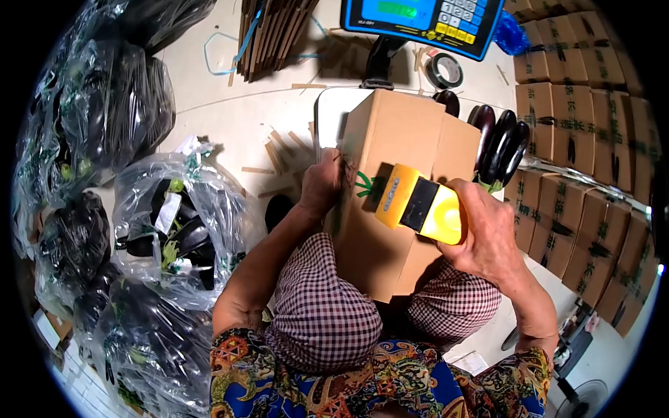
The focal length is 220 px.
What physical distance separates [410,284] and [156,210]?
2.163 feet

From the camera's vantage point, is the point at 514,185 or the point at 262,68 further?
the point at 514,185

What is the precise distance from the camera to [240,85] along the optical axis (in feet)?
1.52

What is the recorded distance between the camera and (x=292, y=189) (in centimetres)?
56.8

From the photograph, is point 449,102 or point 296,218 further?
point 449,102

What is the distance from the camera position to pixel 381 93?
0.787ft

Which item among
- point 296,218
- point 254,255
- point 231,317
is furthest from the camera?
point 296,218

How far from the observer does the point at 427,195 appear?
0.701 ft

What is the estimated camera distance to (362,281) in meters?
0.30

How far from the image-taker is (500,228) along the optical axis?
17.6 cm

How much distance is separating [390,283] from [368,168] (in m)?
0.16

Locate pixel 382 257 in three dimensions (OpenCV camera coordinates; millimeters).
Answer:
(65, 66, 283)

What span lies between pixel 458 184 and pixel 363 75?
1.453 ft

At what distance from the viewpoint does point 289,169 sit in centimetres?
55.1

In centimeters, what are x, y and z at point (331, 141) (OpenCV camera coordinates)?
(-0.7, -14.8, 45.5)

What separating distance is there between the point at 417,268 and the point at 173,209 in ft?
1.91

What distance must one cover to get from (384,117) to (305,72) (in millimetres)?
368

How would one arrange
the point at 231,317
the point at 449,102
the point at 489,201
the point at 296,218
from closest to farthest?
the point at 489,201 → the point at 231,317 → the point at 296,218 → the point at 449,102

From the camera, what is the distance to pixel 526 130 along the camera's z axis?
1.537ft

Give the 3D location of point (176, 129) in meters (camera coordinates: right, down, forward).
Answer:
(-0.458, -0.232, 0.469)

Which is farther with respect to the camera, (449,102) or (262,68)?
(449,102)

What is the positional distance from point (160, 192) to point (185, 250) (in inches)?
6.62

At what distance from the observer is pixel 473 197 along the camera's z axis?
18.6 centimetres
